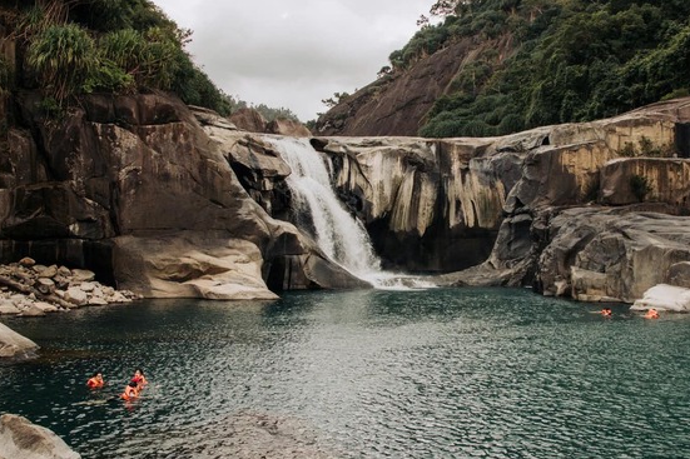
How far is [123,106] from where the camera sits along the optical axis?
129 feet

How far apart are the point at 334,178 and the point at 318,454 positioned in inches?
1555

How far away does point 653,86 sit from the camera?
51.0m

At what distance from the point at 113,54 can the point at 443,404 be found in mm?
33254

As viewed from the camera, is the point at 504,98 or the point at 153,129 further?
the point at 504,98

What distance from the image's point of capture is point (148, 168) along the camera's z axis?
1529 inches

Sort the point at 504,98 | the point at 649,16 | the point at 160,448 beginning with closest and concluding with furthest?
the point at 160,448 → the point at 649,16 → the point at 504,98

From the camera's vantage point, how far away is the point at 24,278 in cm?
3409

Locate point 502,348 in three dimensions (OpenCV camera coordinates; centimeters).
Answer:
(548, 413, 2254)

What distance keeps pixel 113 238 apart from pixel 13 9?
14959 mm

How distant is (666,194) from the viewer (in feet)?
127

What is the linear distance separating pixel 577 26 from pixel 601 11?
3.19m

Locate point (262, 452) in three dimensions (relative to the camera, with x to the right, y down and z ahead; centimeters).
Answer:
(-156, 428, 1288)

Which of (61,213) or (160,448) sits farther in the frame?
(61,213)

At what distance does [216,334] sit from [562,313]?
15939mm

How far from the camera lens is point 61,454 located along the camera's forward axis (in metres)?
11.0

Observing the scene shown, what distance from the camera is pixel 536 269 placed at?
41419 mm

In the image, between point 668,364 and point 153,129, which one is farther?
point 153,129

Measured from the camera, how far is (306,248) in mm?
42360

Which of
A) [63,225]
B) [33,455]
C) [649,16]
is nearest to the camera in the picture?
[33,455]

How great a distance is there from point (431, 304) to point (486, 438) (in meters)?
22.3

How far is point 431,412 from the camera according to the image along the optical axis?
1523cm

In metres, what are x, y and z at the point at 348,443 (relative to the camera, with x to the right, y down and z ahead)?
(0.09, 4.28, 13.26)
